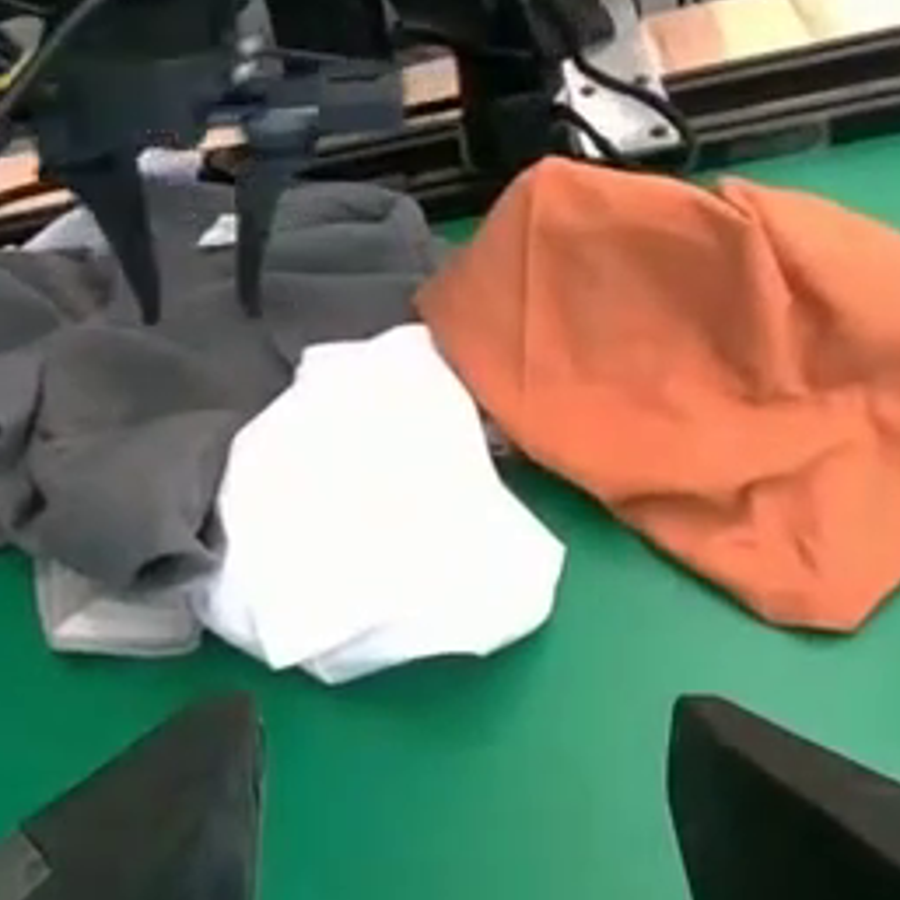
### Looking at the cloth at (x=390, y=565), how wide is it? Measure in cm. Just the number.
13.1

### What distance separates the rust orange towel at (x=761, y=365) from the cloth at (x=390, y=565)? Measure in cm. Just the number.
18.0

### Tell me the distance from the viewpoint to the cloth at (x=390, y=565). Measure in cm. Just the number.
43.3

